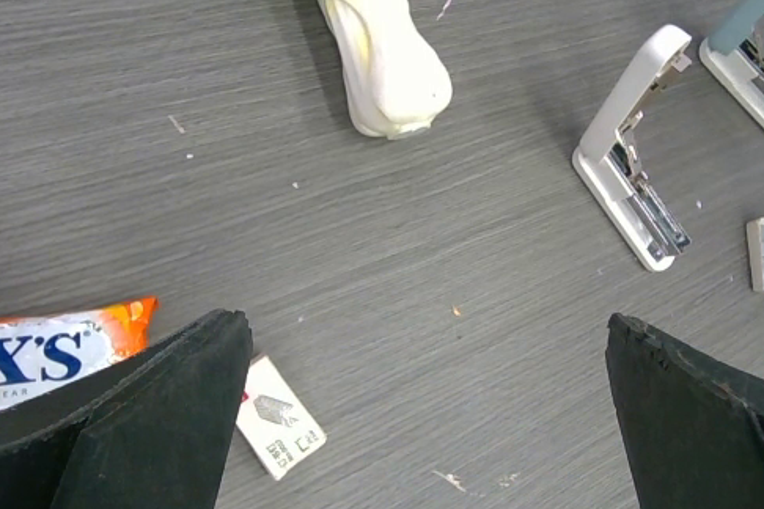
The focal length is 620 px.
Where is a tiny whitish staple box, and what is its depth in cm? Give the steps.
Position in the image: (275, 421)
Endpoints: (245, 436), (297, 398)
Size in pixels = sqrt((297 - 245)^2 + (436 - 398)^2) = 64 px
Real size: about 3.0 cm
Distance from the camera = focal length * real size / size in pixels = 620 * 3.0 / 64 = 29.1 cm
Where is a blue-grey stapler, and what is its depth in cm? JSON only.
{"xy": [733, 58], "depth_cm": 48.6}
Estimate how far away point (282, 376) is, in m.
0.322
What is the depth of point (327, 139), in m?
0.352
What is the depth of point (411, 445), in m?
0.346
